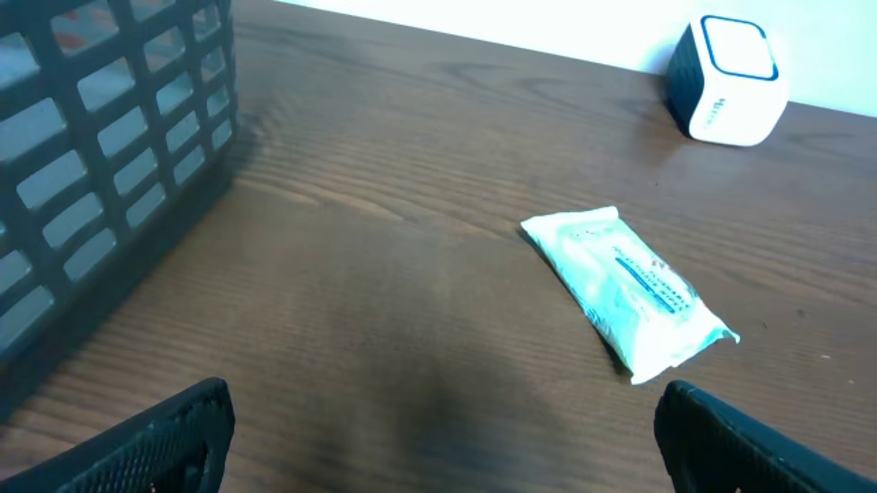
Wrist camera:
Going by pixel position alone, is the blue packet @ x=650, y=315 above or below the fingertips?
above
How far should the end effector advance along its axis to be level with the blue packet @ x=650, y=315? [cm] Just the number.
13.5
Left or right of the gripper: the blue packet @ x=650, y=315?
right
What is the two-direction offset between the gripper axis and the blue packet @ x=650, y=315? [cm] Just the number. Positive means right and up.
11.7, -7.2
